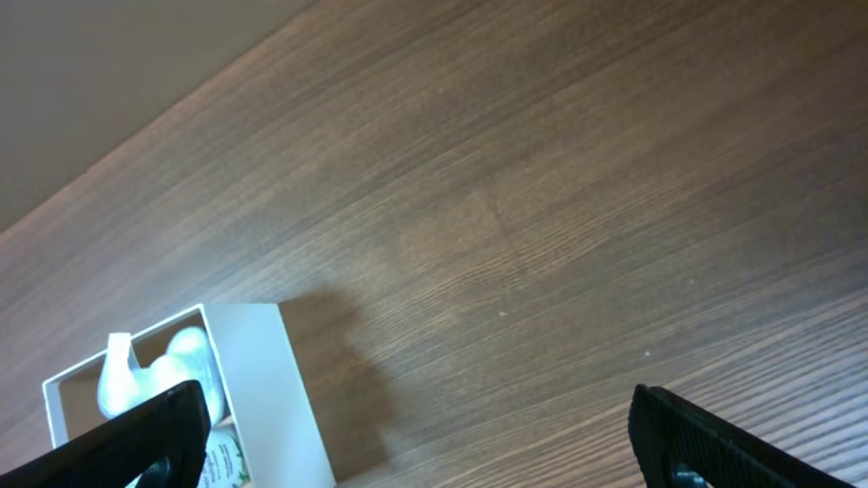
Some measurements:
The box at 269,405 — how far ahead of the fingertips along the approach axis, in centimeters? 20.9 cm along the approach axis.
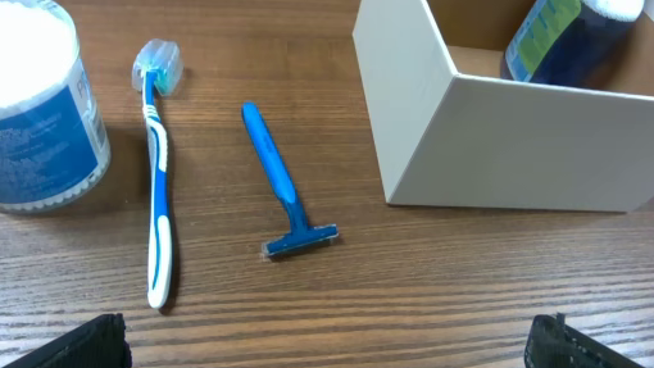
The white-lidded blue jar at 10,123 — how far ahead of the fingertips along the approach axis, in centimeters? 9.6 cm along the approach axis.
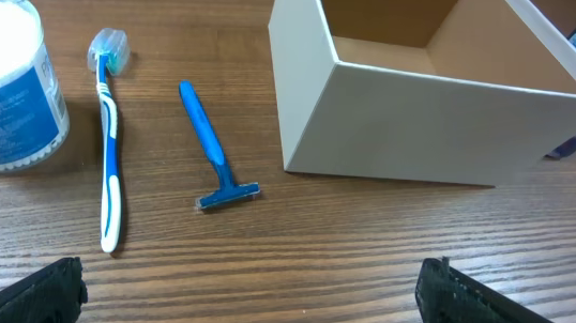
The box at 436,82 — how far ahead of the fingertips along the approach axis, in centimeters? 12.6 cm along the approach axis.
